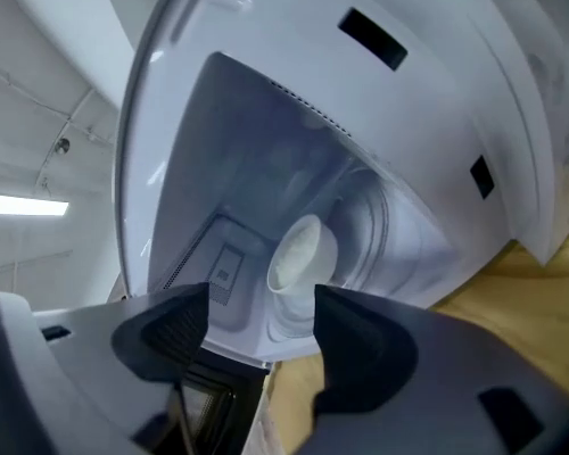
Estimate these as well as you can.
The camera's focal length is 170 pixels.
Check if the point at <257, 350> is closer to camera than the point at <132, 201>. Answer in JSON. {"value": false}
Check if the small white cup @ <298, 253> is closer to camera than the point at <123, 124>. Answer in JSON. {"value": false}
Check if the point at <221, 361> is closer to camera than the point at <395, 256>. Answer in JSON. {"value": false}
Check if the point at <238, 157> is closer to camera than the point at <263, 197>. Answer in JSON. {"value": true}
Distance of the point at <221, 361> relative to the small white cup @ <298, 253>? Measure in centimeters. Roughly is fine. Answer in JSON. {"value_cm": 21}
